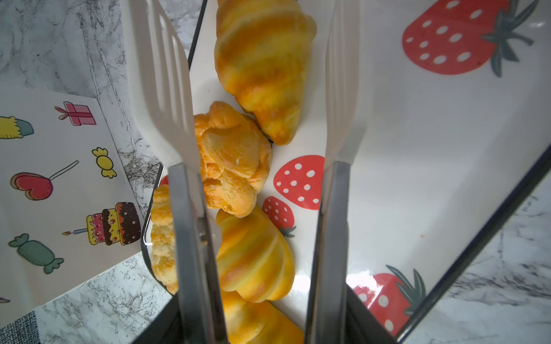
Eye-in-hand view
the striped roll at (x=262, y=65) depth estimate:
13.0 centimetres
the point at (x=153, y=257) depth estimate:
19.1 centimetres
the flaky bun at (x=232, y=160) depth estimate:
14.2 centimetres
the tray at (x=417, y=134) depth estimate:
13.8 centimetres
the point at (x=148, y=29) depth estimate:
6.4 centimetres
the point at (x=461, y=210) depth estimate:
13.2 centimetres
